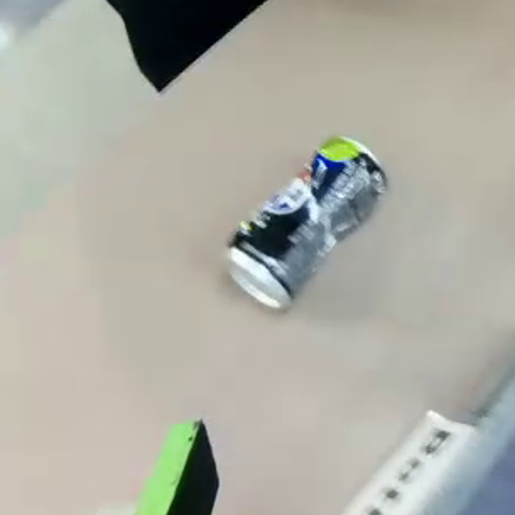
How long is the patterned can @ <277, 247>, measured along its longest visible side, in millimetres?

116mm

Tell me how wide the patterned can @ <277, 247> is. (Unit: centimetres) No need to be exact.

5cm

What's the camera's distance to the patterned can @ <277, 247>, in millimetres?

356mm

